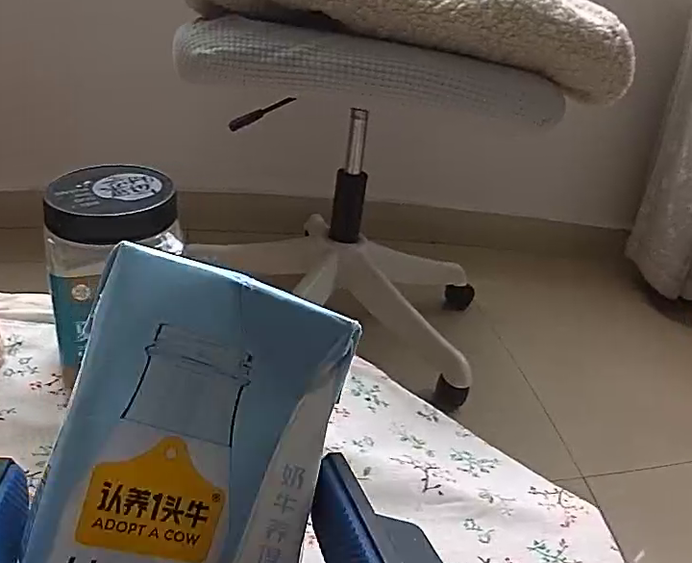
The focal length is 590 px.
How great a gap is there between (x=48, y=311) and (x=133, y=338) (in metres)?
0.44

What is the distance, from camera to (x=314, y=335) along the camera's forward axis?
0.370 ft

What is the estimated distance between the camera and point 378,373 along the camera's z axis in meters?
0.55

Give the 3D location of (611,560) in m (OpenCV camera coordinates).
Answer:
(0.210, 0.191, 0.372)

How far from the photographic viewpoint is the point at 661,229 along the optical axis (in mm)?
1356

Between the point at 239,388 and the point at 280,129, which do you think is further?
the point at 280,129

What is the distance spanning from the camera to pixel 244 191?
4.381ft

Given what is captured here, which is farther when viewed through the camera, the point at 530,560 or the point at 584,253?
the point at 584,253

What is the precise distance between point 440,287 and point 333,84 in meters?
0.72

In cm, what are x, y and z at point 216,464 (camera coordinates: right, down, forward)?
(-2.2, 3.2, 9.9)

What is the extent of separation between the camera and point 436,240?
1483 mm

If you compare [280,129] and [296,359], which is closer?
[296,359]

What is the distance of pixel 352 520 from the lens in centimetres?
9.5

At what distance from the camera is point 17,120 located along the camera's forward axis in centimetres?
111.6

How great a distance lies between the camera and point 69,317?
36.7cm

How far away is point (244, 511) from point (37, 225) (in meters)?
1.32

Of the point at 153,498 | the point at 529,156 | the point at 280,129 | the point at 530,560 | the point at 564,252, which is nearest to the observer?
the point at 153,498

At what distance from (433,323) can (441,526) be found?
76.2cm

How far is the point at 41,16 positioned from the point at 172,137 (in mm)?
393

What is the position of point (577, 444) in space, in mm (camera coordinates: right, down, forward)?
(395, 249, 902)

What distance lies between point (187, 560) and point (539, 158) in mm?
1515

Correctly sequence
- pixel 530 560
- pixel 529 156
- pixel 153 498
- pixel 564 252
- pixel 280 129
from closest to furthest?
pixel 153 498 → pixel 530 560 → pixel 280 129 → pixel 529 156 → pixel 564 252

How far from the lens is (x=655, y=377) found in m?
1.13
